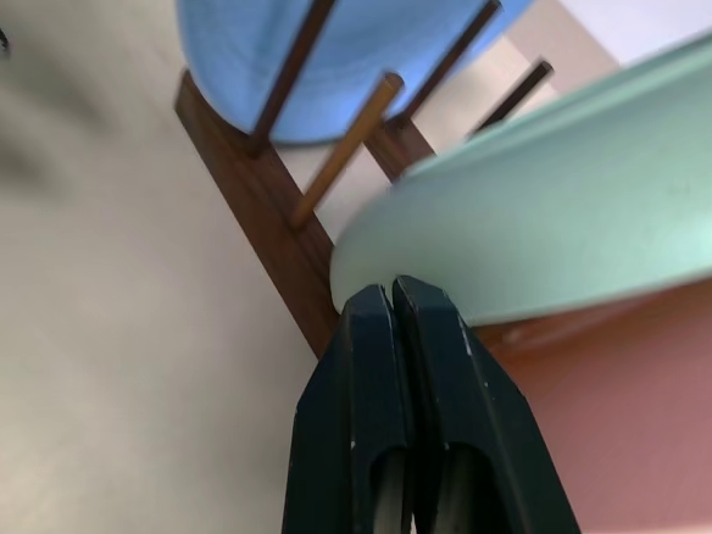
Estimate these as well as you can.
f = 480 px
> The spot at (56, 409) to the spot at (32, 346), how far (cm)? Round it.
approximately 2cm
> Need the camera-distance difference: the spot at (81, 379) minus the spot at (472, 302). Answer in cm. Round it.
approximately 5cm
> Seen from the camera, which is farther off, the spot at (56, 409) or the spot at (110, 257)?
the spot at (110, 257)
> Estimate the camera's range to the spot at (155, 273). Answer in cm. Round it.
approximately 17cm
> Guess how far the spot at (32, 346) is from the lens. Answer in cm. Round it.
approximately 14cm
